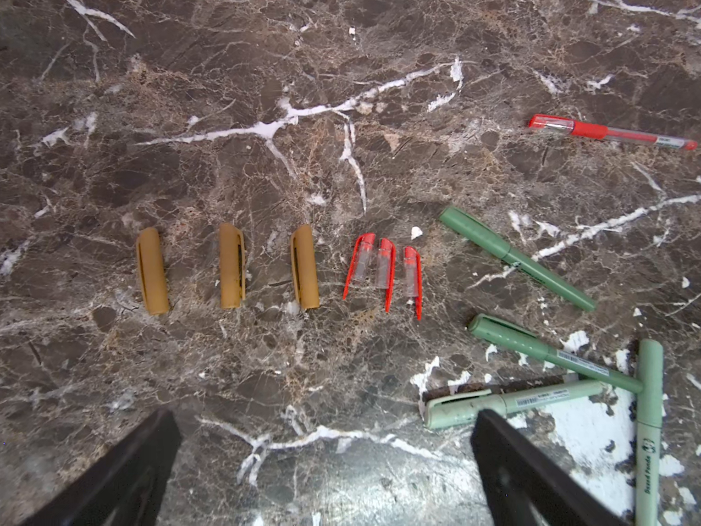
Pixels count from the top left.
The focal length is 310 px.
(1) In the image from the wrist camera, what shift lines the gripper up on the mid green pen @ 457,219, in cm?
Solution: That's 10.8 centimetres right and 0.1 centimetres up.
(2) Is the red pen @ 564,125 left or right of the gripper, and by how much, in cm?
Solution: I'd say 20.9 centimetres right.
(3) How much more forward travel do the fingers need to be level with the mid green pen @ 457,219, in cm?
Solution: Looks like 16.1 centimetres.
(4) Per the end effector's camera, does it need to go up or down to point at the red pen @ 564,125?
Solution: Up, in the image.
